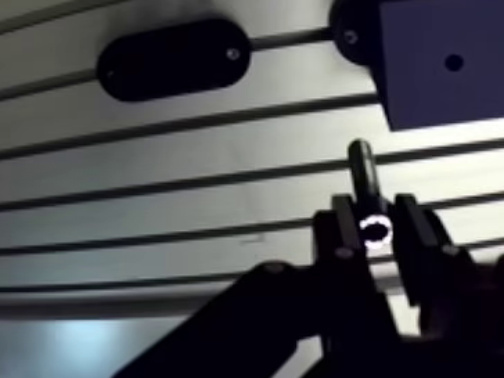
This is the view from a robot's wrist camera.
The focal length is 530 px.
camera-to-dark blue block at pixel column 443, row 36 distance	257 millimeters
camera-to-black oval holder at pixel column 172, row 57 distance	326 millimeters
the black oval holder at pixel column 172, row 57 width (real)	46 millimeters
